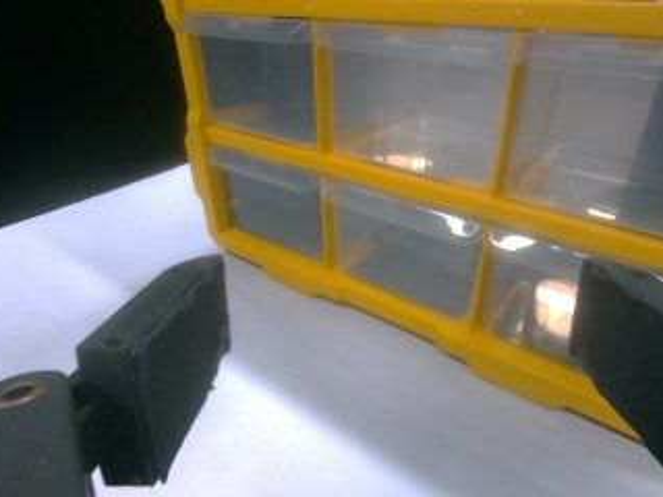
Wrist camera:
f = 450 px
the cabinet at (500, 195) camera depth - 24 cm
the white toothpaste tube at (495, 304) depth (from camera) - Not in frame
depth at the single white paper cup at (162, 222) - Not in frame
